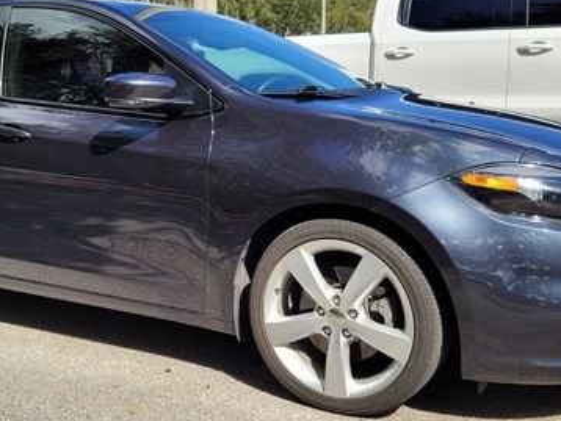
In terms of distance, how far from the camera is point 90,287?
11.8ft

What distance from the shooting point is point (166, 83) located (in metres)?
3.29

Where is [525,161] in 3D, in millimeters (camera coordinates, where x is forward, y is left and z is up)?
(2937, -840, 167)

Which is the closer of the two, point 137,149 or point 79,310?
point 137,149

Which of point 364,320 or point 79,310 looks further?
point 79,310

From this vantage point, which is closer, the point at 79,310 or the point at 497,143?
the point at 497,143

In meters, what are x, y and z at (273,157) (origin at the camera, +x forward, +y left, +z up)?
(3.16, 0.03, 0.20)

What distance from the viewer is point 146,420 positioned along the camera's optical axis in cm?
311

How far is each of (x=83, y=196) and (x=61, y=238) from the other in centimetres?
24

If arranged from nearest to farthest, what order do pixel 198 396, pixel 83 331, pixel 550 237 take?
pixel 550 237, pixel 198 396, pixel 83 331

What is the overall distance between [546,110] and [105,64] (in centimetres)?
378

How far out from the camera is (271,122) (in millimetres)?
3214

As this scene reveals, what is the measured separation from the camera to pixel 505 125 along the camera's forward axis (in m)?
3.23

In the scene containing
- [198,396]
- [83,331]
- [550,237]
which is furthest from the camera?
[83,331]

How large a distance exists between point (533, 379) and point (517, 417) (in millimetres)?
323

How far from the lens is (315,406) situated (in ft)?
10.6

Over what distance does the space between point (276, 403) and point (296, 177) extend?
909 mm

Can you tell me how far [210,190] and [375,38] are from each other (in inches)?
155

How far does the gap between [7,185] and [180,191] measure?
35.9 inches

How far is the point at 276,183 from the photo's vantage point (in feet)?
10.3

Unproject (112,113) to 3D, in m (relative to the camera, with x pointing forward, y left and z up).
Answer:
(3.49, 0.71, 0.41)

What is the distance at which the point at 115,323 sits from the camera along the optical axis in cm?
424

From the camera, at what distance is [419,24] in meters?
6.76
